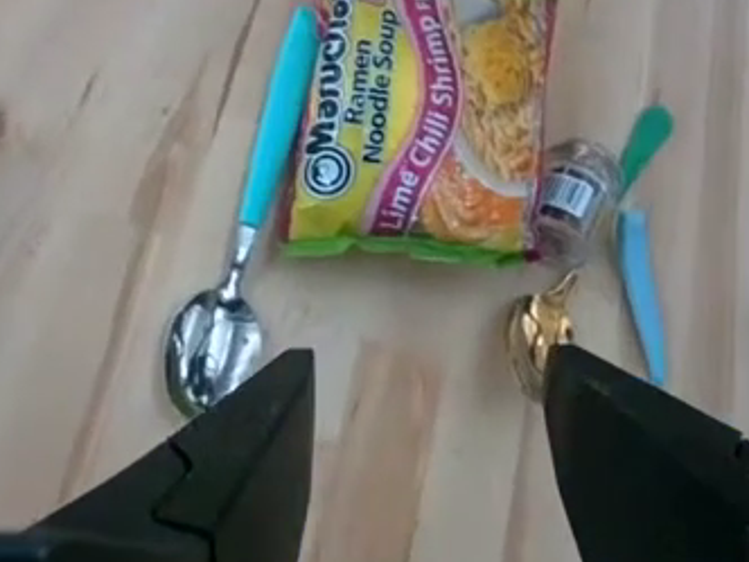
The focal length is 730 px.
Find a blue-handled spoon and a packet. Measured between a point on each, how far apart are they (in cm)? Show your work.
Blue-handled spoon: pixel (213, 341), depth ≈ 28.3 cm
Packet: pixel (418, 147), depth ≈ 30.7 cm
Difference in the image plane ≈ 11.3 cm
Depth difference = 30.7 − 28.3 = 2.4 cm
Distance = √(difference in the image plane² + depth difference²) = √(11.3² + 2.4²) = 11.6 cm
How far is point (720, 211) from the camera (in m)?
0.417
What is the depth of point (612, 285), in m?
0.378
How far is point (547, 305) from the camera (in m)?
0.345
